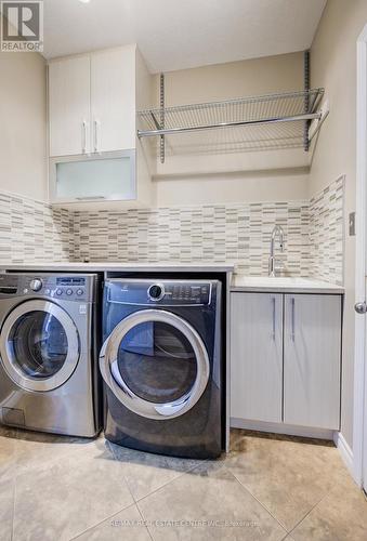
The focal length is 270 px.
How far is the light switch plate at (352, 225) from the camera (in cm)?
123.1
